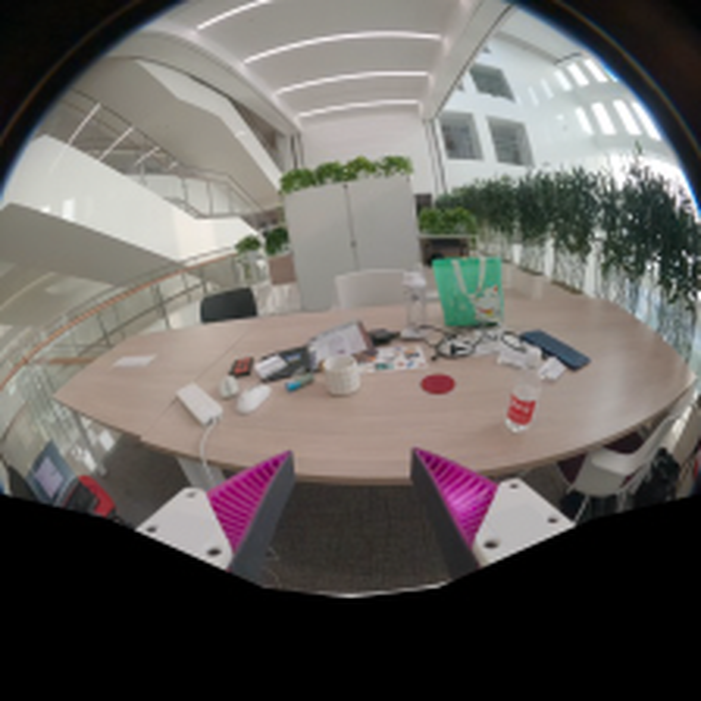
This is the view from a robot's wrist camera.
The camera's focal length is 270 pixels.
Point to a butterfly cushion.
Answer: I'd need a view that shows the butterfly cushion, and this one doesn't.
Guess how far the point at [536, 280] is from the lens.
Answer: 2542 millimetres
What distance is the flat red disc from the camera at?
Answer: 660 millimetres
Tell me how far into the scene the point at [467, 380] sits, measured from the camera.
Answer: 665 millimetres
